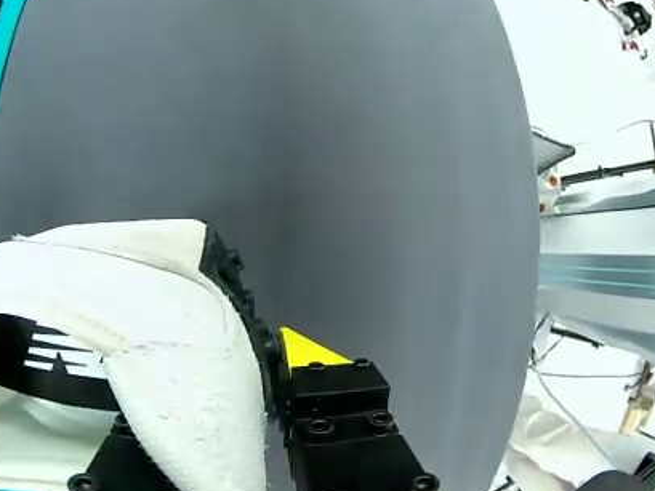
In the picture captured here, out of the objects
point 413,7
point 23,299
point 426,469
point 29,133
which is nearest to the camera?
point 23,299

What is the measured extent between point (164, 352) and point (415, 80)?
1.182ft

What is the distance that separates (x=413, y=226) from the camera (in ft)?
1.10

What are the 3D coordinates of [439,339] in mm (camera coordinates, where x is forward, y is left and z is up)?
(351, -126, -105)

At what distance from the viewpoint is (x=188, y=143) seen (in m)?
0.27

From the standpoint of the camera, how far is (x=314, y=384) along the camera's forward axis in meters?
0.09

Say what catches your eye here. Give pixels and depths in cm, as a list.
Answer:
- shoe [68, 280]: 5.9 cm

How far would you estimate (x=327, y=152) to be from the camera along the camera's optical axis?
0.31 meters

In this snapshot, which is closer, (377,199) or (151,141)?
(151,141)

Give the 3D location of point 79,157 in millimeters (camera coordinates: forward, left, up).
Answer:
(246, 230, 78)

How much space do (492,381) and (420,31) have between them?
0.44m

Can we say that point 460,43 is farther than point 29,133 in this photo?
Yes

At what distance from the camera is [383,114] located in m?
0.32

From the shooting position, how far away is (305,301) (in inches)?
12.19

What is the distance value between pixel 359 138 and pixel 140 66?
0.750 ft

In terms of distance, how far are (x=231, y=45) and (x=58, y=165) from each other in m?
0.21

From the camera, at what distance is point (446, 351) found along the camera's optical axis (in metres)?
0.35

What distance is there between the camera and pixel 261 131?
29.1cm
